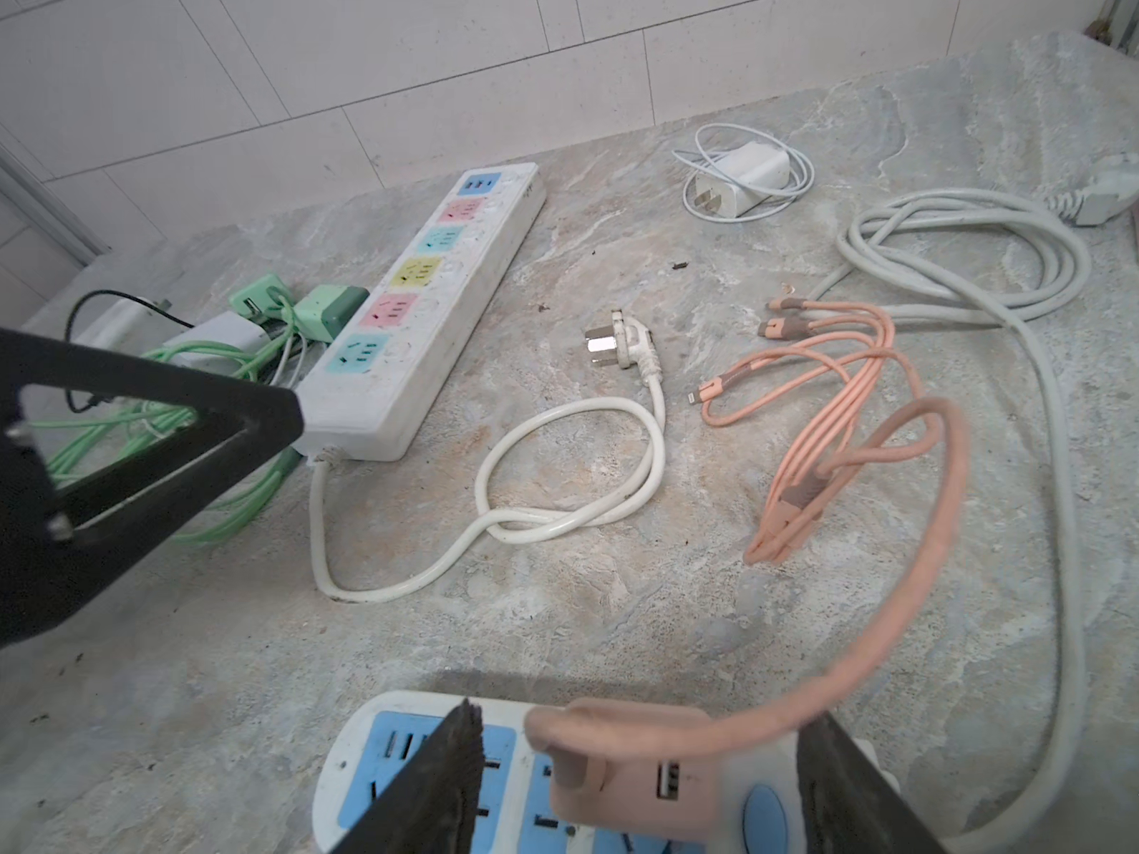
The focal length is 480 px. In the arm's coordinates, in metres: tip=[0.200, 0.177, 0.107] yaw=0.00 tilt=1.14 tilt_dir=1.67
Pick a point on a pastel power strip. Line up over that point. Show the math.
Pastel power strip: at (369, 390)
Going straight down, the gripper lands at: (662, 763)
Error right in the picture ≈ -0.177 m
Error up in the picture ≈ 0.194 m
Picture right, in the arm's axes = (cos(yaw), sin(yaw)) = (cos(0.00), sin(0.00)) = (1.000, 0.000)
Picture up, in the arm's axes = (-sin(yaw), cos(yaw)) = (0.000, 1.000)
Move = error right × picture right + error up × picture up = -0.177 × (1.000, 0.000) + 0.194 × (0.000, 1.000) = (-0.177, 0.194) m
Goal = tip + move = (0.200, 0.177) + (-0.177, 0.194) = (0.023, 0.371) m
Distance to move = √((-0.177)² + 0.194²) = 0.263 m
Lined up to begin with (within 0.02 m)? 0.263 ≥ 0.02, so no
